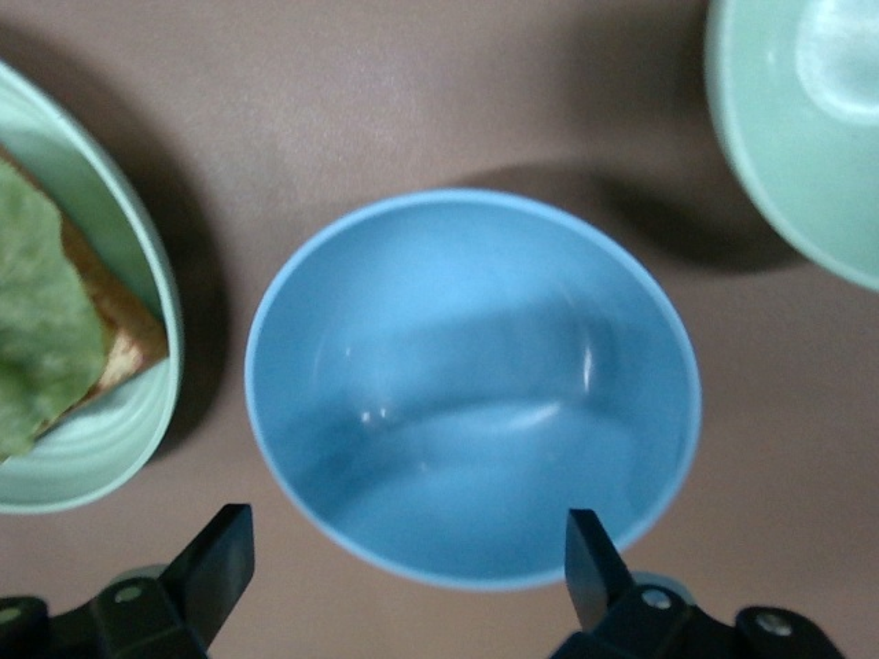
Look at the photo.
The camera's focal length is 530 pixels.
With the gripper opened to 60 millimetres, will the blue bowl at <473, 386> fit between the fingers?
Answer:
Nope.
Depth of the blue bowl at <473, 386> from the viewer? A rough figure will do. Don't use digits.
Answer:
Two hundred nine millimetres.
